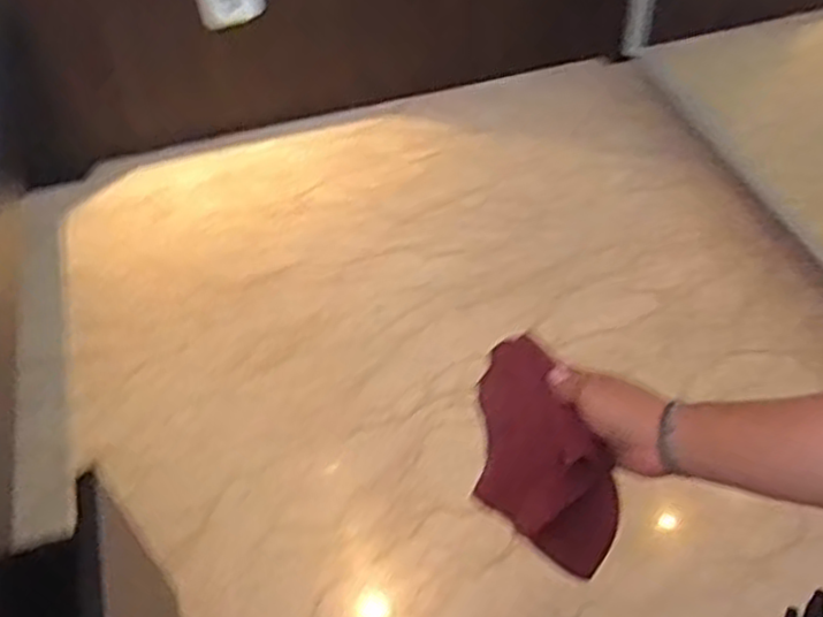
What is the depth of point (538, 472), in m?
0.66
